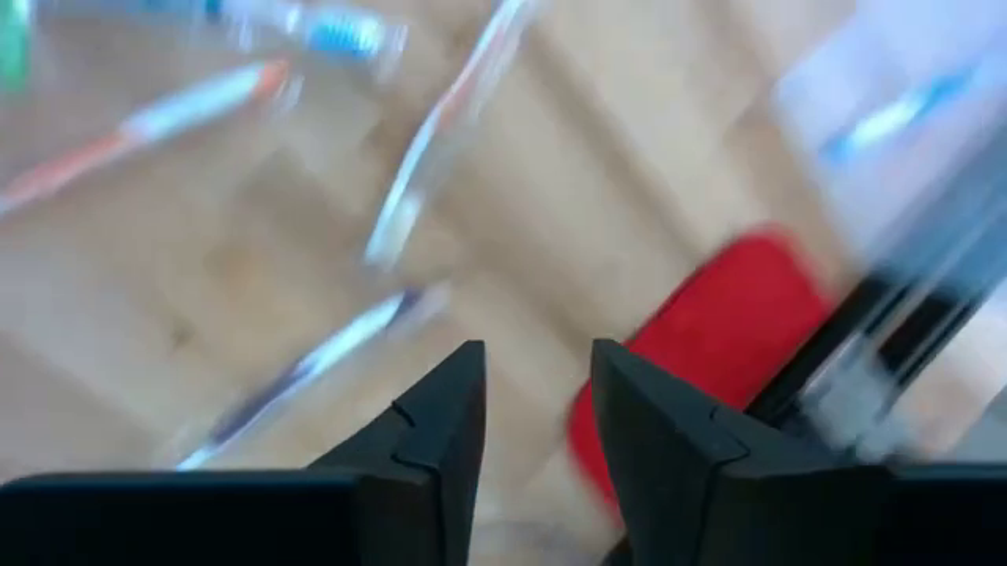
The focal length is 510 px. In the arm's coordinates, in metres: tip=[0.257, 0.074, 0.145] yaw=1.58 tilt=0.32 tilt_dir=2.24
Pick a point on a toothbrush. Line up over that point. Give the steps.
Toothbrush: at (449, 123)
Where the gripper would land: (446, 266)
Offset right in the image ≈ 0.002 m
Offset up in the image ≈ 0.068 m
Image right, in the arm's axes = (cos(yaw), sin(yaw)) = (cos(1.58), sin(1.58)) = (-0.009, 1.000)
Image up, in the arm's axes = (-sin(yaw), cos(yaw)) = (-1.000, -0.009)
Move = offset right × image right + offset up × image up = 0.002 × (-0.009, 1.000) + 0.068 × (-1.000, -0.009) = (-0.068, 0.001) m
Target = tip + move = (0.257, 0.074) + (-0.068, 0.001) = (0.189, 0.075) m
Distance to move = √((-0.068)² + 0.001²) = 0.068 m
Lined up to begin with (within 0.02 m)? 0.068 ≥ 0.02, so no
